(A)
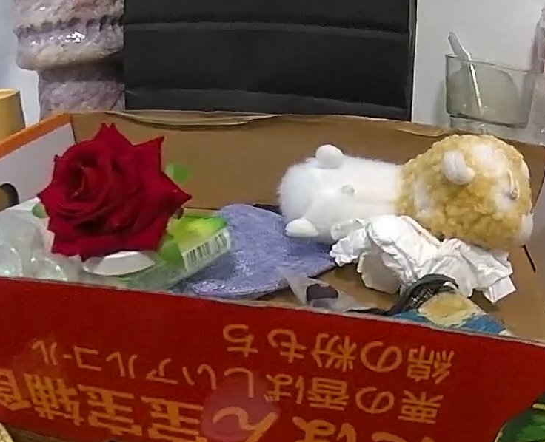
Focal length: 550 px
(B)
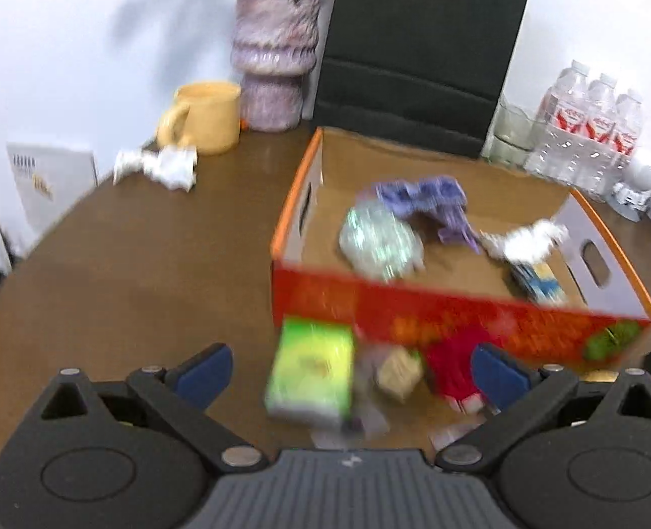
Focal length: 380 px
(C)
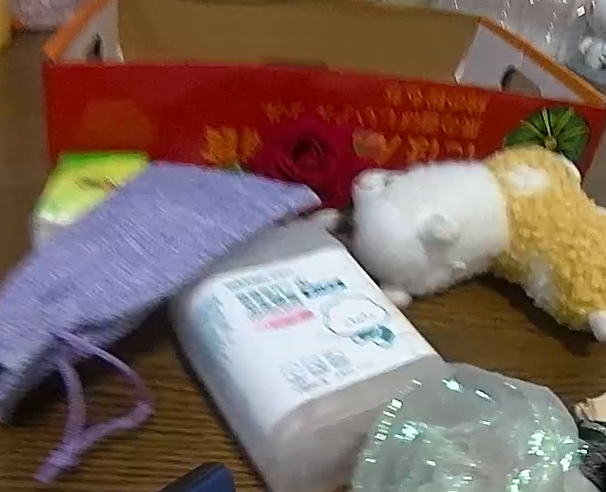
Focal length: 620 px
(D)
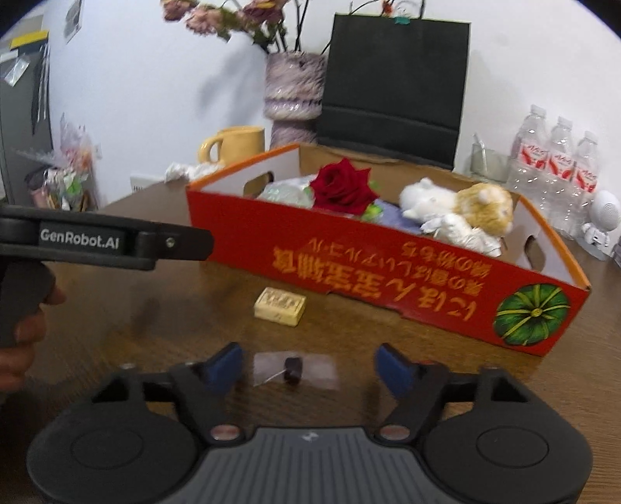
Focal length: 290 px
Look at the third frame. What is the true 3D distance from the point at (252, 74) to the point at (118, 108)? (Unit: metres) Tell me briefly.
Just about 0.070 m.
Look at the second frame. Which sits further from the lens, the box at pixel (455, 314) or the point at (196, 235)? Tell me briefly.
The point at (196, 235).
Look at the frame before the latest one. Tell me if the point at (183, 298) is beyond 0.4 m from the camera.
No
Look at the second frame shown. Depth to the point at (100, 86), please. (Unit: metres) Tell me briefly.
Roughly 0.659 m from the viewpoint.
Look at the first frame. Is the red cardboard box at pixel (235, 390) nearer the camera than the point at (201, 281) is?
Yes
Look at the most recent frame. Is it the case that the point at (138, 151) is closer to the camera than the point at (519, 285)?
No
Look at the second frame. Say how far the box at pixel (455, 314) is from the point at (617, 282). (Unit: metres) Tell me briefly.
I get 0.210 m.
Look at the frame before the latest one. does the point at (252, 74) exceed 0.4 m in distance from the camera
No
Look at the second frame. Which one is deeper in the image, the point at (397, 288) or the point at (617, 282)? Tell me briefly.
That would be the point at (617, 282).
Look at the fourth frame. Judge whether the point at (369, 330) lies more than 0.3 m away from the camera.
No
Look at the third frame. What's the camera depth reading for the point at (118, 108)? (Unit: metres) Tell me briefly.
Approximately 0.307 m.
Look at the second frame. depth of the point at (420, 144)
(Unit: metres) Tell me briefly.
Its depth is about 0.515 m.
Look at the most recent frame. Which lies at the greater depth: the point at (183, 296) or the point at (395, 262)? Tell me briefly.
Looks like the point at (183, 296).
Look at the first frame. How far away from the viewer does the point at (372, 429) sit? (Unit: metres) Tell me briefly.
Depth: 0.141 m.
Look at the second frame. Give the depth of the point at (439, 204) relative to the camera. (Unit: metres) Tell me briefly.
The depth is 0.292 m.
